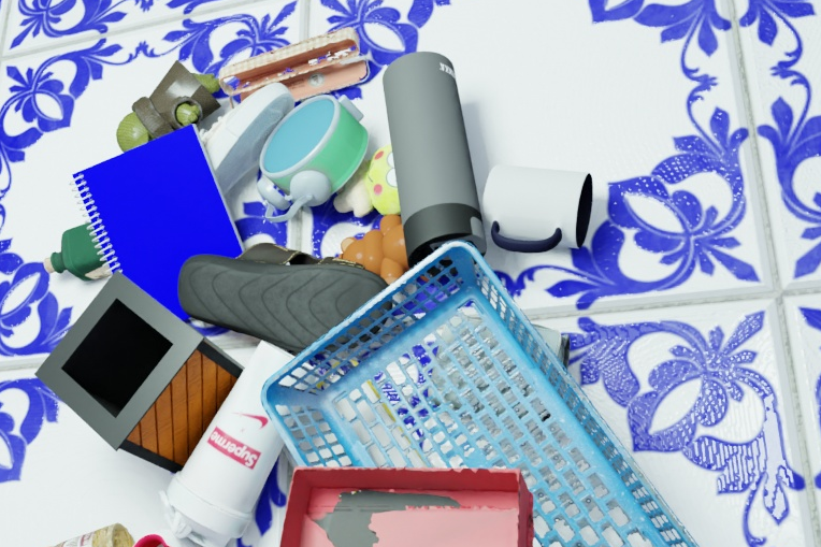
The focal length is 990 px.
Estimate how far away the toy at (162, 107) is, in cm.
126.7
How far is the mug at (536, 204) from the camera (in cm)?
102.4
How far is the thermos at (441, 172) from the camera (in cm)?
105.9
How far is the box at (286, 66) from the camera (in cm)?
122.9
